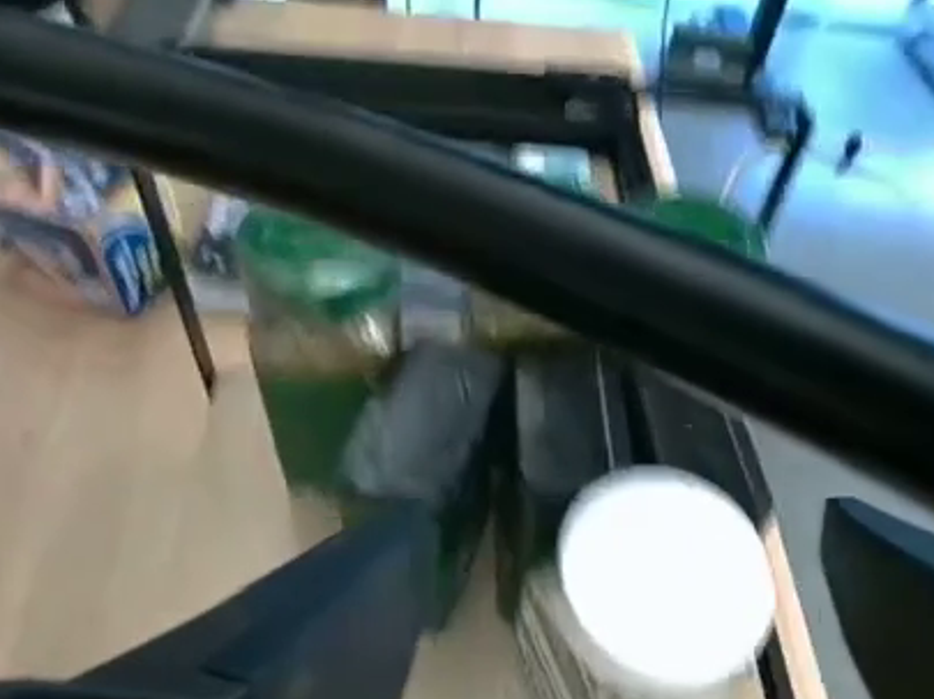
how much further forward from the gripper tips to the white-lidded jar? roughly 3.1 cm
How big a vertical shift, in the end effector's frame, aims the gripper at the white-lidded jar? 3.5 cm down
